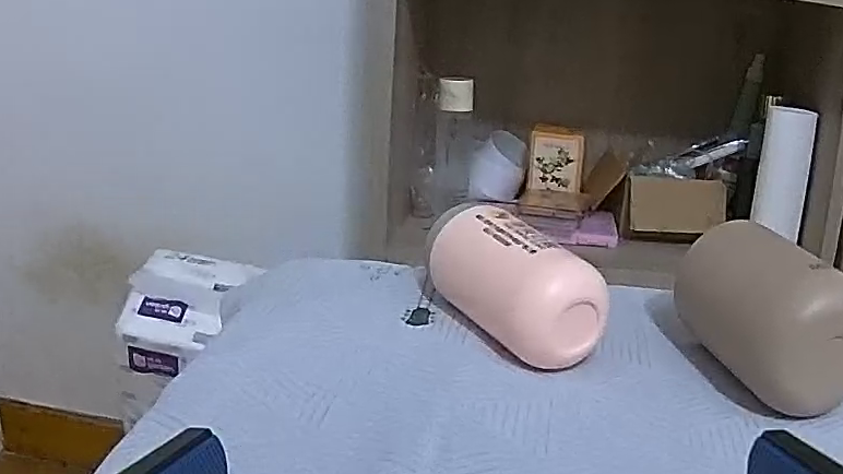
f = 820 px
Locate the pink cup with one point. Answer: <519, 288>
Where in the image do you see a taupe cup, and how far from the camera (in cm)? Answer: <781, 318>, 36.1 cm
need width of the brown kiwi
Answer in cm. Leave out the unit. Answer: Brown kiwi not found.
